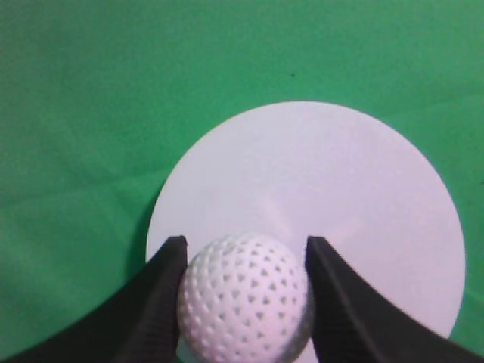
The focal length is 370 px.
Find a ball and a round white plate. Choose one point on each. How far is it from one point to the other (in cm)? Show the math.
Ball: at (246, 302), depth ≈ 9.1 cm
Round white plate: at (290, 172), depth ≈ 14.7 cm
Difference across the image ≈ 3.6 cm
Depth difference = 14.7 - 9.1 = 5.6 cm
Total distance = √(difference across the image² + depth difference²) = √(3.6² + 5.6²) = 6.7 cm
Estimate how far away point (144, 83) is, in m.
0.17
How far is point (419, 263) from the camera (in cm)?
13.9
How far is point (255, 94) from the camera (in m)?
0.16
